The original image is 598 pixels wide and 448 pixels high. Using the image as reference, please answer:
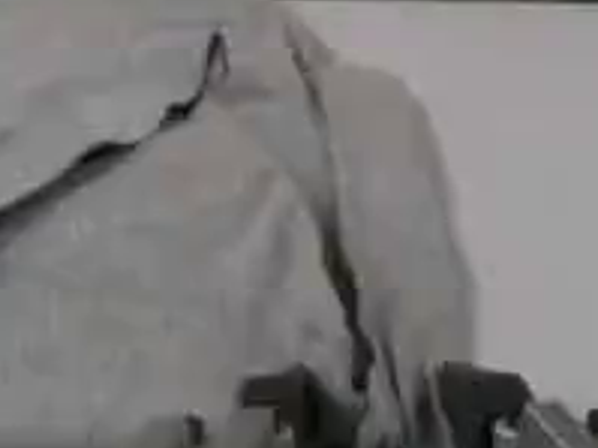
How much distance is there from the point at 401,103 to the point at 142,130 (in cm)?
9.3

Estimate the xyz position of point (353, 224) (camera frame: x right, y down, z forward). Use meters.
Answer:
(0.016, 0.000, 0.292)

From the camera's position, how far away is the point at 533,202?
319 mm

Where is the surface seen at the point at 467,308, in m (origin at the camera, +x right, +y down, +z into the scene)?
(0.046, 0.022, 0.267)

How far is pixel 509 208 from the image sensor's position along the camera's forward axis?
12.47 inches

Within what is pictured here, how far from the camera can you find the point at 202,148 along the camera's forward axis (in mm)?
337

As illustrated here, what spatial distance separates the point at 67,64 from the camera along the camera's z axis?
0.412 meters

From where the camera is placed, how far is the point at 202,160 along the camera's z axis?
12.93 inches

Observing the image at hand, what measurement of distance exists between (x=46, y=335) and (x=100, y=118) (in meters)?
0.118

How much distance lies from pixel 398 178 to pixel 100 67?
5.83 inches

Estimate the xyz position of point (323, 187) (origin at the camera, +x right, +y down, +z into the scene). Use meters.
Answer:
(0.008, -0.012, 0.317)

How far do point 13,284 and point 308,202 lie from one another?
0.088 m

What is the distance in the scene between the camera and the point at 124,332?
25.6 cm

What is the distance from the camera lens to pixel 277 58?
0.402m

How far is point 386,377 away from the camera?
9.22 inches

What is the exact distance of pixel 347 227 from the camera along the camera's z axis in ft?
0.955

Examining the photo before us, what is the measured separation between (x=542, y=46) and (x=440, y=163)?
13.9 cm
